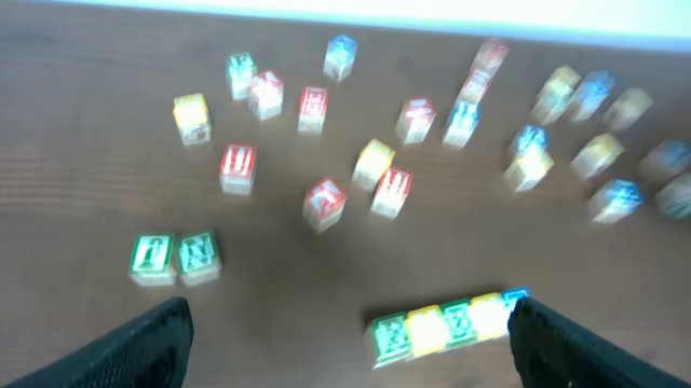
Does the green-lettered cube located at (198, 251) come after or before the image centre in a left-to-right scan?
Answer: before
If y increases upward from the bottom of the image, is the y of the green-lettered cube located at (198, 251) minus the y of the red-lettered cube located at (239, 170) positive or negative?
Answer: negative
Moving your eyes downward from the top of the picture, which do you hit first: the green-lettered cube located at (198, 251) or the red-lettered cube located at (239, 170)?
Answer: the red-lettered cube
